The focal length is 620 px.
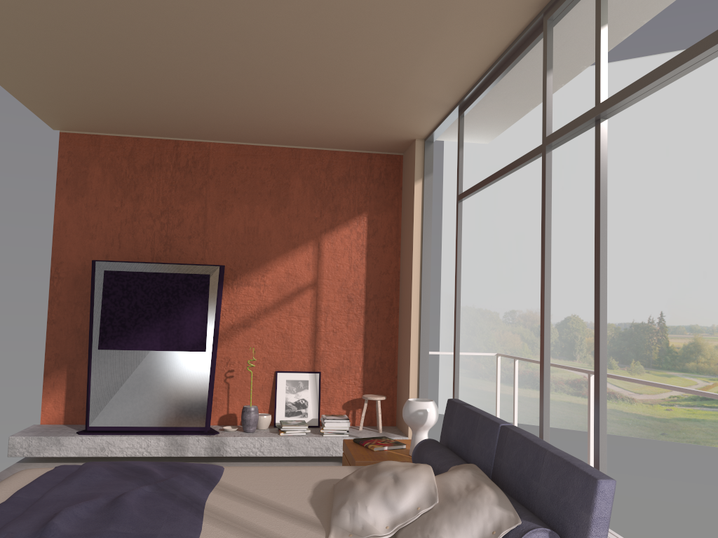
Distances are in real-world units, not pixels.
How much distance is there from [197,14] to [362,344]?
3765mm

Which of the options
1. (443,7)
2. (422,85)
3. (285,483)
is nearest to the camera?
(285,483)

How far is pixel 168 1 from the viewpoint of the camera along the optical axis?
3507 millimetres

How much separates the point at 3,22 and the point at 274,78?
5.75 ft

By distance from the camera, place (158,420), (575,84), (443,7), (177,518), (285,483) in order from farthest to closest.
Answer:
(575,84)
(158,420)
(443,7)
(285,483)
(177,518)

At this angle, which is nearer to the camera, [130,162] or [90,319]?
[90,319]

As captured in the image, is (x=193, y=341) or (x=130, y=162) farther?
(x=130, y=162)

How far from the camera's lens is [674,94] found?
2042 cm

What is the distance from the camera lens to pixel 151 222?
6258mm

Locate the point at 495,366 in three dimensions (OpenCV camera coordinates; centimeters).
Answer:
(501, 357, 2286)

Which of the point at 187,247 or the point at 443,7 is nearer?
the point at 443,7

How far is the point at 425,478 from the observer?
2.52 meters

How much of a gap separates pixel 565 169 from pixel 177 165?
18.4 m

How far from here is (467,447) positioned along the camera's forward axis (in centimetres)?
311

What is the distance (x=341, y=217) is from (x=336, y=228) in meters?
0.13

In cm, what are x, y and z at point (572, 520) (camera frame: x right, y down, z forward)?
(70, 83, 204)

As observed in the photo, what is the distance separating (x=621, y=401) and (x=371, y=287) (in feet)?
55.5

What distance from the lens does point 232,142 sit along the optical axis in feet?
21.1

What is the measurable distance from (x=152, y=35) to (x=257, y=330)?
10.5 feet

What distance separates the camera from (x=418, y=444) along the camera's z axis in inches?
135

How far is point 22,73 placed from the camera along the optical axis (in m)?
4.68

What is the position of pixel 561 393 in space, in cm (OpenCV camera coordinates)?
(704, 431, 2155)

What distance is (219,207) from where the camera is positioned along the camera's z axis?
20.9ft
